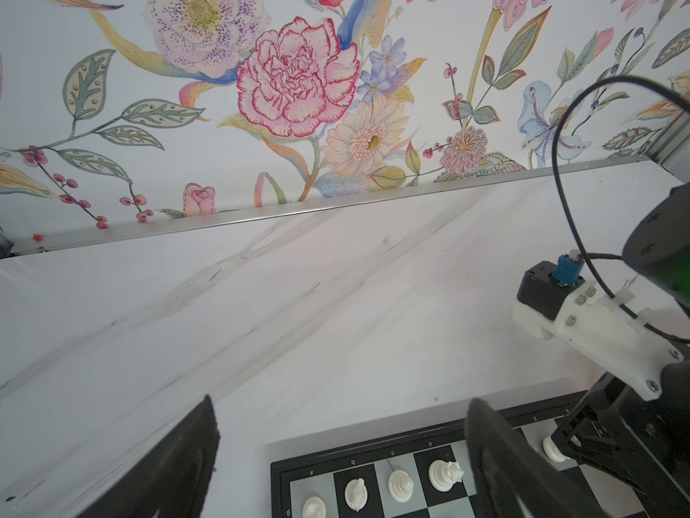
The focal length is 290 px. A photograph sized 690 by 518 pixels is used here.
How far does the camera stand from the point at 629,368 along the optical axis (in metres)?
0.184

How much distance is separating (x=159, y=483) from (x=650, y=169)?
83.2 cm

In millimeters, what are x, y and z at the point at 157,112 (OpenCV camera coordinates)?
(-227, -166, 345)

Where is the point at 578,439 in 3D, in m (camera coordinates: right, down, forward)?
(0.188, 0.135, 0.239)

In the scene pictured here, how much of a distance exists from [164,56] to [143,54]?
0.019 meters

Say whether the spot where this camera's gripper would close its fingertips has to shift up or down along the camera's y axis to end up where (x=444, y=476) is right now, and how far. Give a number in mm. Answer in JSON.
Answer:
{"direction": "down", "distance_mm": 107}

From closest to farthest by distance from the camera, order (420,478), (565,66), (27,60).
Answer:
(420,478)
(27,60)
(565,66)

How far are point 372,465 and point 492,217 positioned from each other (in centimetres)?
37.7

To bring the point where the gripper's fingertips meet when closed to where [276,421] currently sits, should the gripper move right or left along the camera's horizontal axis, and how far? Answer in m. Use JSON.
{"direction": "left", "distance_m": 0.065}

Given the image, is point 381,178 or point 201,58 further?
point 381,178

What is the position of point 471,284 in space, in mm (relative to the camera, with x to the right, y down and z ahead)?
(168, 31, 392)

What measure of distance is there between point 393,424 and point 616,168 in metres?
0.629

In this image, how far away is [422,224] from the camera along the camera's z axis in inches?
17.73

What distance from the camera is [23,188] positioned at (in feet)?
1.196

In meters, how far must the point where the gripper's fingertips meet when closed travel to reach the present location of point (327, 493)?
0.194

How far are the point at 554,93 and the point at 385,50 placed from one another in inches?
12.75

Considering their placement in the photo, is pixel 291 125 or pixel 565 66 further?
pixel 565 66

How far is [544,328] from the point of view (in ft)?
0.737

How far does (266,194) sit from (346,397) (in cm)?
31.2

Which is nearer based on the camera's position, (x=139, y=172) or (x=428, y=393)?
(x=428, y=393)

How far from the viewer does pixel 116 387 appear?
295mm

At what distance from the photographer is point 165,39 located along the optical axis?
298 millimetres

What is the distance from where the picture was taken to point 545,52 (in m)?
0.427

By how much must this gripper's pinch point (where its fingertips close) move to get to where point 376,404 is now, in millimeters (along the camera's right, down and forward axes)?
(33, 89, 204)

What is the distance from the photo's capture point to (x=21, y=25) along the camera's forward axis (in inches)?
10.28

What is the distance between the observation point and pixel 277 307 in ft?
1.172

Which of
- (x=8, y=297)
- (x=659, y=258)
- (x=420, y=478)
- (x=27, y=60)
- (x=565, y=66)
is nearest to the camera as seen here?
(x=659, y=258)
